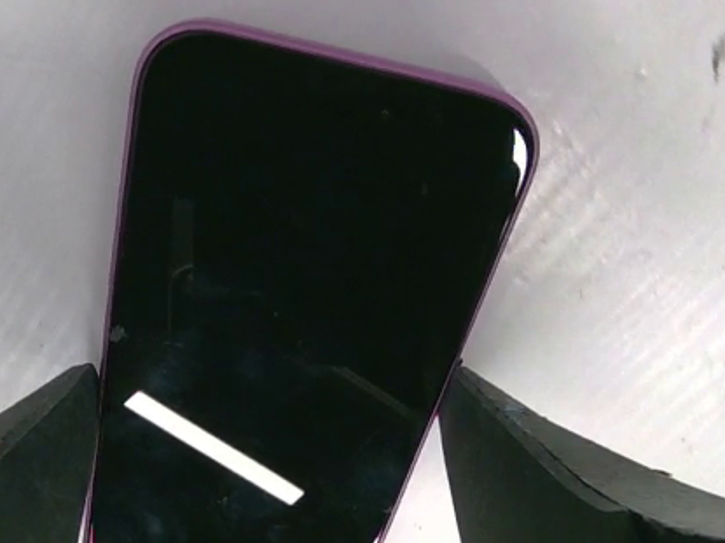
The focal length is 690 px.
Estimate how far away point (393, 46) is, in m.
0.117
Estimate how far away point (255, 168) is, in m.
0.121
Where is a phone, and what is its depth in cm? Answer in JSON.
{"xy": [318, 205], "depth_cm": 12.3}
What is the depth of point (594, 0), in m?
0.113
